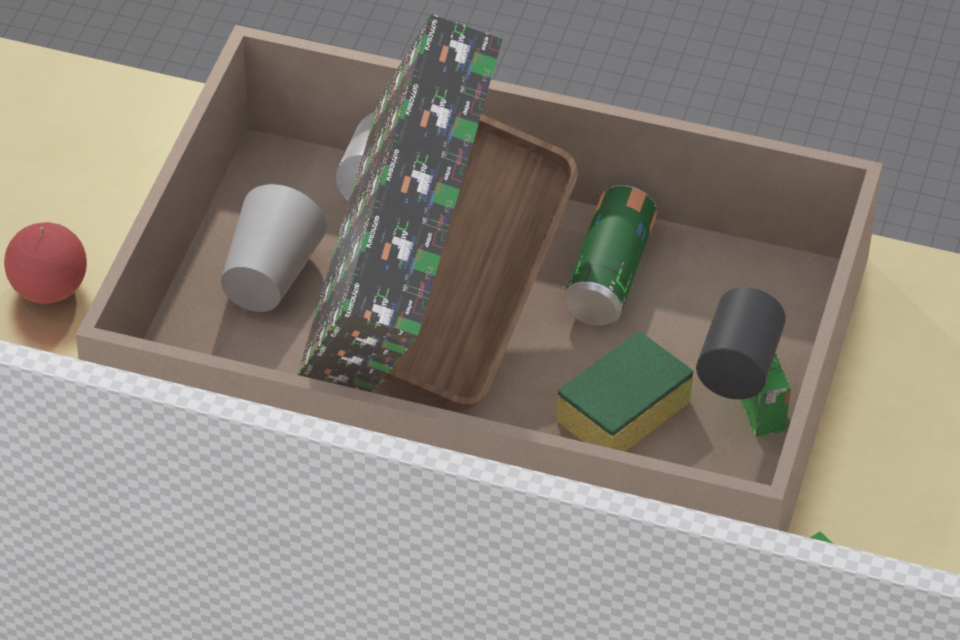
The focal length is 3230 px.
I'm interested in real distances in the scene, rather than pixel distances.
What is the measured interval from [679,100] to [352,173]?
136.5 centimetres

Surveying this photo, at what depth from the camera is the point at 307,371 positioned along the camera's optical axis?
2.688 m

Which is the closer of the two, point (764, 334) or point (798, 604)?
point (798, 604)

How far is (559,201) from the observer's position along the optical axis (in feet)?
9.265

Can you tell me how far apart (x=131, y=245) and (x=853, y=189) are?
636 millimetres

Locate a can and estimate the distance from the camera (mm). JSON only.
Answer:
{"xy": [610, 255], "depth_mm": 2839}

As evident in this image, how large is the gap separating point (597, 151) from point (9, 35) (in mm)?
1544

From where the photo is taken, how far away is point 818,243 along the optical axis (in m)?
2.908

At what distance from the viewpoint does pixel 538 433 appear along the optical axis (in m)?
2.612

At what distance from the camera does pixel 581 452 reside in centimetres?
259.9

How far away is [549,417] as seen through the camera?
2.779 meters

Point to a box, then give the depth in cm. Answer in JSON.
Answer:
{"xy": [401, 206], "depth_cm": 255.8}

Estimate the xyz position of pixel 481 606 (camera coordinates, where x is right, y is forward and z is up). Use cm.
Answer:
(0.1, 230.6, -20.5)

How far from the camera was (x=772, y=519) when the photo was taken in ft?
8.497

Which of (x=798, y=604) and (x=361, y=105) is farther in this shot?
(x=361, y=105)

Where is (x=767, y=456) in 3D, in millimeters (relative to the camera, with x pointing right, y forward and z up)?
(245, 2754, -116)

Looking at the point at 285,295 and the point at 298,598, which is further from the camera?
the point at 285,295

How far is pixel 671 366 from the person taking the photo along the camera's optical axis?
2767 millimetres

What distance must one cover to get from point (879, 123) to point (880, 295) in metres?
1.308
